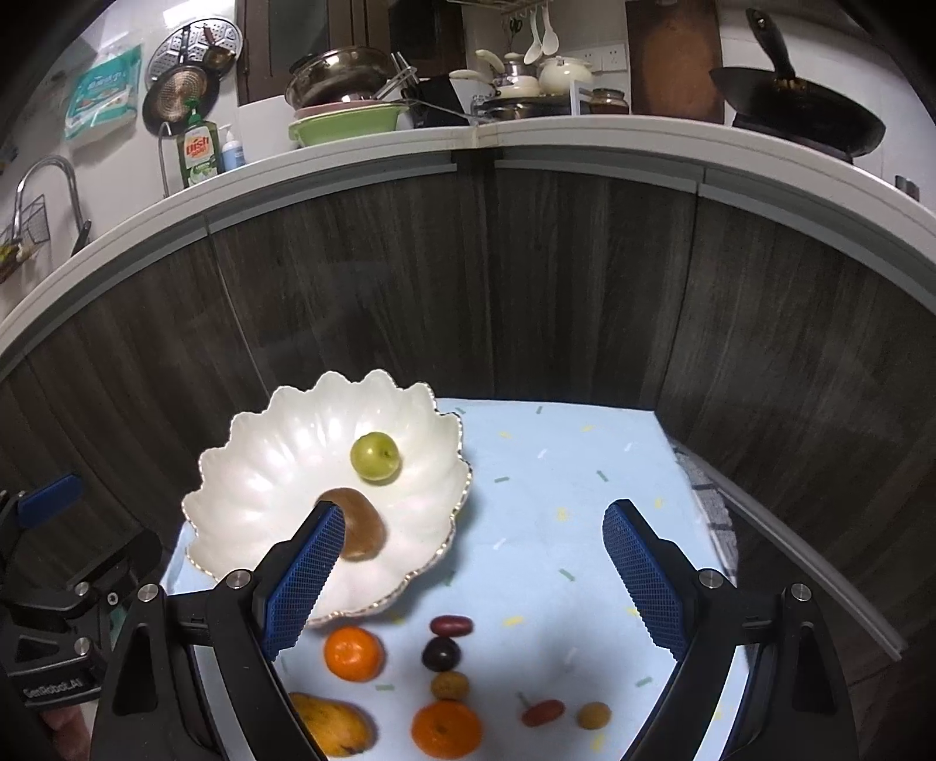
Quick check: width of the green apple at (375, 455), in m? Something like 0.05 meters.
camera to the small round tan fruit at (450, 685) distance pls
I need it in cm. It's about 19 centimeters away.
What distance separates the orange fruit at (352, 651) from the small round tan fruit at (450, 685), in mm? Approximately 72 millimeters.
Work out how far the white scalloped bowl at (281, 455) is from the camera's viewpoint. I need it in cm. I'd estimate 37 centimeters.
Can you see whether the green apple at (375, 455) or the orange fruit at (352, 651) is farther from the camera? The green apple is the more distant one.
